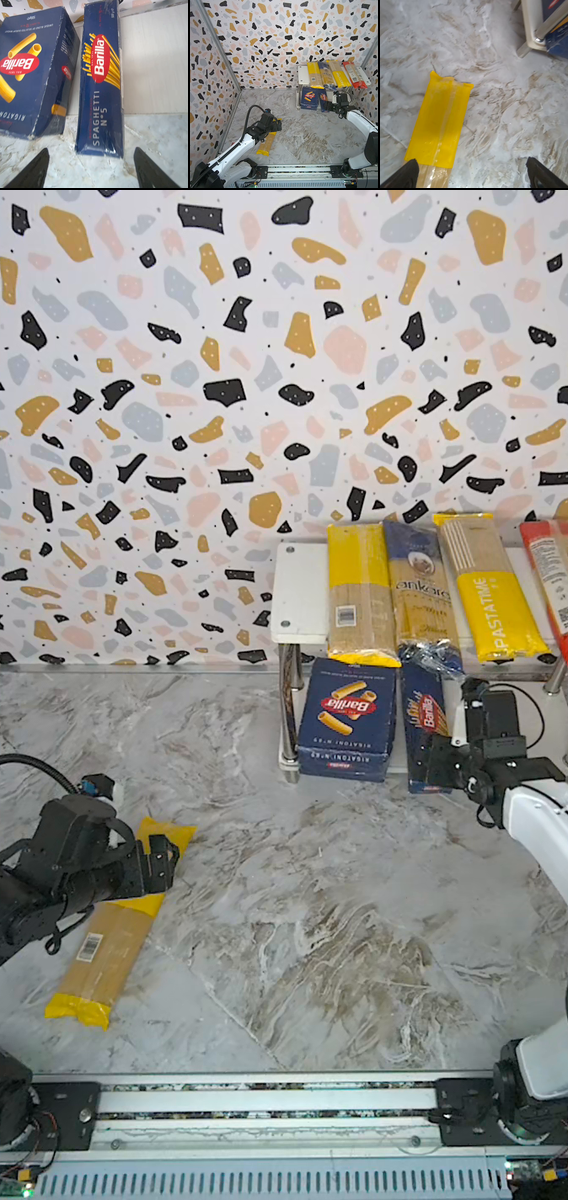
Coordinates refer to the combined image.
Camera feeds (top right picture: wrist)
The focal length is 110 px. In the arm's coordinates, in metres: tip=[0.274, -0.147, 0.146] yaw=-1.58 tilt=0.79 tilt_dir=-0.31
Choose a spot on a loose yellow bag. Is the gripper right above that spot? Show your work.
Loose yellow bag: at (441, 118)
Where the gripper would land: (455, 149)
Gap right in the image ≈ -0.028 m
Gap up in the image ≈ 0.049 m
Image right, in the arm's axes = (cos(yaw), sin(yaw)) = (cos(-1.58), sin(-1.58)) = (-0.009, -1.000)
Image up, in the arm's axes = (-sin(yaw), cos(yaw)) = (1.000, -0.009)
Move = gap right × image right + gap up × image up = -0.028 × (-0.009, -1.000) + 0.049 × (1.000, -0.009) = (0.049, 0.028) m
New position = tip + move = (0.274, -0.147) + (0.049, 0.028) = (0.323, -0.119) m
Length of the move = √(0.049² + 0.028²) = 0.056 m
Lined up (within 0.02 m)? 0.056 ≥ 0.02, so no
